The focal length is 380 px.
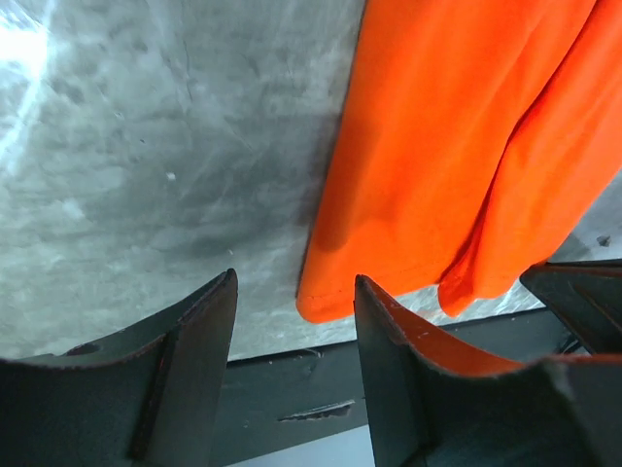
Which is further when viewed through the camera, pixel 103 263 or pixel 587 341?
pixel 587 341

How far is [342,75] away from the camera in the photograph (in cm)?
13.4

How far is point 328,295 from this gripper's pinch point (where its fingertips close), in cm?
4.4

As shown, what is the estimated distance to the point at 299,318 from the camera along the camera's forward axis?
0.702ft

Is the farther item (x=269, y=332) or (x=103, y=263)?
(x=269, y=332)

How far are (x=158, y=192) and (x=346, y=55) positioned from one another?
0.08m

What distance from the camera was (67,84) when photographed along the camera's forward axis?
106mm

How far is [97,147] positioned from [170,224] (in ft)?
0.12

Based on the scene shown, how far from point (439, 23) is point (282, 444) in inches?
11.48

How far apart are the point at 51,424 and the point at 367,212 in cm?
13.6

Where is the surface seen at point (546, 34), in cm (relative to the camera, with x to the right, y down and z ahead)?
(8.8, -7.5, 14.0)

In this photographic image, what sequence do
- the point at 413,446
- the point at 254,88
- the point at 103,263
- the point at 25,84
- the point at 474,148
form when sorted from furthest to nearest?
the point at 474,148 > the point at 103,263 > the point at 254,88 > the point at 25,84 > the point at 413,446

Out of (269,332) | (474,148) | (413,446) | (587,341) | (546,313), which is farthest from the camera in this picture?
(546,313)

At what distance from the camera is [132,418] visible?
0.06 meters

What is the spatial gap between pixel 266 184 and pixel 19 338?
0.391 ft

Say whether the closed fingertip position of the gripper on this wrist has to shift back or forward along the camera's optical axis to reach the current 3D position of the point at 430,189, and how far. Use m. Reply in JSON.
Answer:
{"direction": "forward", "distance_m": 0.020}

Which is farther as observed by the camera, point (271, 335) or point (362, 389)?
point (362, 389)

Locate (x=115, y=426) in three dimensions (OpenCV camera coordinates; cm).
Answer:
(-3.1, 3.1, 6.0)

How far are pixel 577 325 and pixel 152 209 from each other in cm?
26.3

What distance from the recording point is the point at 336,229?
0.16 metres

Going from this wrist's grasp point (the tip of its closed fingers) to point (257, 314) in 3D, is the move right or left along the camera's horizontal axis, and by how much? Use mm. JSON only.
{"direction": "left", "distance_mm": 21}

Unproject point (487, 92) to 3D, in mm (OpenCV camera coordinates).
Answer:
(69, -55, 146)

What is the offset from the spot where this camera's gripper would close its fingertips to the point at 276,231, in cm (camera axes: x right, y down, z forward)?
(-0.9, -2.0, 1.8)

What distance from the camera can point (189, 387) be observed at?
0.09m

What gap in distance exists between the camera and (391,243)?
0.19 meters

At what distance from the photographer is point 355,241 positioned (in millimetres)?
174

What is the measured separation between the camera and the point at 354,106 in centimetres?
13.8
